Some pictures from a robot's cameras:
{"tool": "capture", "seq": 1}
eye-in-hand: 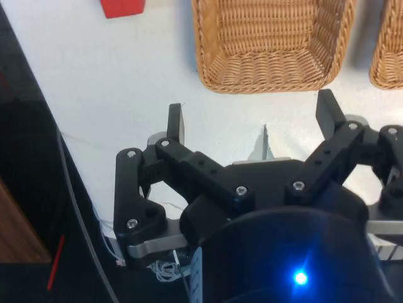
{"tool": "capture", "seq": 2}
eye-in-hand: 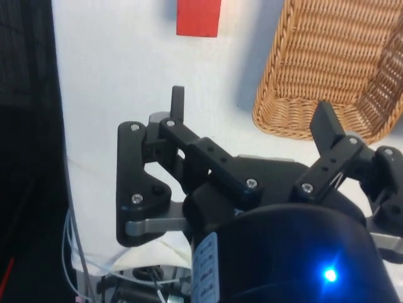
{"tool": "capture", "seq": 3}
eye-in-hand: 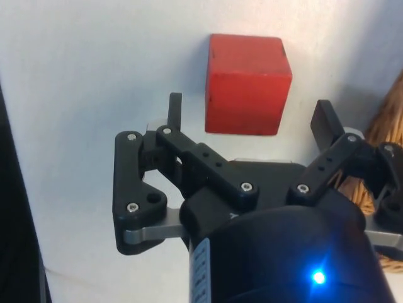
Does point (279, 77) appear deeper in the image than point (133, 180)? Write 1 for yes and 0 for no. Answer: 1
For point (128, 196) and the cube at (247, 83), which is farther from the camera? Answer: The cube at (247, 83).
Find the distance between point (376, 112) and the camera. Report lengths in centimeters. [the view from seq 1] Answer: 66.6 cm.
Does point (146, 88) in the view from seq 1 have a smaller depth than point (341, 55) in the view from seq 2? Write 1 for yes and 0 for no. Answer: 0
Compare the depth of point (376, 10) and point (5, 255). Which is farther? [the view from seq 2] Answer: Point (5, 255).
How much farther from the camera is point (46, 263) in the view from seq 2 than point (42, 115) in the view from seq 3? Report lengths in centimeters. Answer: 73.5 cm.
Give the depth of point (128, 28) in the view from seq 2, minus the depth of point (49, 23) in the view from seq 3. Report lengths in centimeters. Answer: 24.2 cm.
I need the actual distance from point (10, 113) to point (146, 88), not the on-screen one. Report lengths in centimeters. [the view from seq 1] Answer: 110.1 cm.
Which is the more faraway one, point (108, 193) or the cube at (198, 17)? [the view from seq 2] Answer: Point (108, 193).
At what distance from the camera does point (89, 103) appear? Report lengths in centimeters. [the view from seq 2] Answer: 58.0 cm.
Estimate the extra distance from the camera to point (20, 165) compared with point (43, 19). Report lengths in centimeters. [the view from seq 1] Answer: 80.4 cm.
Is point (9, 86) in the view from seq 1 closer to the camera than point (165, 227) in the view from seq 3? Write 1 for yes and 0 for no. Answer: 0
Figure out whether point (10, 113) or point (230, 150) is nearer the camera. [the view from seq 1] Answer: Point (230, 150).
